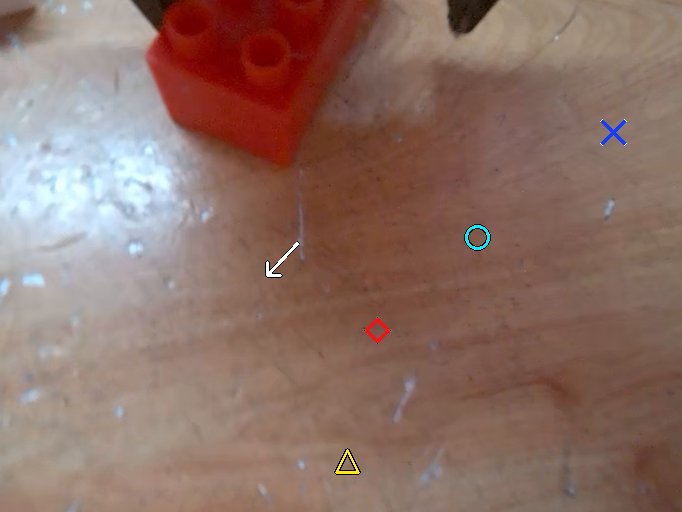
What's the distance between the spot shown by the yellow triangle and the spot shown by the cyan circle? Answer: About 2.1 inches.
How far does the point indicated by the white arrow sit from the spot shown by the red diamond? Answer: Estimated: 1.0 inches.
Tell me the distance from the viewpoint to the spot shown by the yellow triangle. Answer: 3.1 inches or so.
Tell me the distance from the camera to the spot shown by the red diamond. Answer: Looks like 3.4 inches.
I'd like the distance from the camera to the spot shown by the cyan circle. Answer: Estimated at 3.8 inches.
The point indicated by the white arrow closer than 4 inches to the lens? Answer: Yep.
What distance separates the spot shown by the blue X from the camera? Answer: I'd estimate 4.3 inches.
